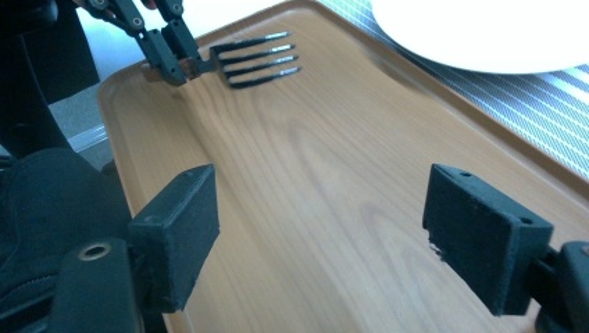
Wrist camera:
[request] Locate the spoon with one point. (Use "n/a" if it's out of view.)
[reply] n/a
